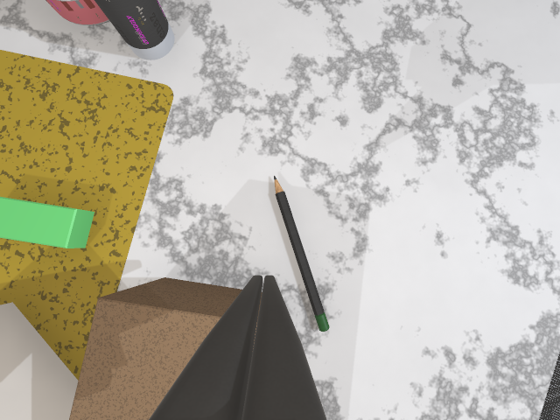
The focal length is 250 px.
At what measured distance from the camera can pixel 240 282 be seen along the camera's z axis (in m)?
0.23

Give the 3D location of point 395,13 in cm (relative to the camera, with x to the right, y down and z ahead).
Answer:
(12.3, -21.0, 27.1)

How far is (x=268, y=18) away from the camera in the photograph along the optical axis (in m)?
0.27

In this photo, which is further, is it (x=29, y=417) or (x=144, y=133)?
(x=144, y=133)

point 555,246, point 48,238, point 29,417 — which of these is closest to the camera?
point 29,417

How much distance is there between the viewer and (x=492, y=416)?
0.22 metres

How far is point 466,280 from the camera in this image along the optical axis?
235 millimetres

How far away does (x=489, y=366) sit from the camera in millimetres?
226

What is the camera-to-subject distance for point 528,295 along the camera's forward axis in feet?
0.77

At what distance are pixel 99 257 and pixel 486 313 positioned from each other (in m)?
0.36

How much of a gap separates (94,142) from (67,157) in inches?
1.11

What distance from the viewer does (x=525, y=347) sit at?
0.23 meters

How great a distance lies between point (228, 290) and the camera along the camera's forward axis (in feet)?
0.71

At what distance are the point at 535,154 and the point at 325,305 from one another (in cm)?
25.8

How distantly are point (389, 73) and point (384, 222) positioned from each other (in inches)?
6.13

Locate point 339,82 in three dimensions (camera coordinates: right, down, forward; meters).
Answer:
(0.061, -0.131, 0.259)

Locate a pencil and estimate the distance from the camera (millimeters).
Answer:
(301, 258), 227 millimeters

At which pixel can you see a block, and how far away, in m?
[44,223], 0.214 m

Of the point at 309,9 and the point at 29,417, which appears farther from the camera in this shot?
the point at 309,9
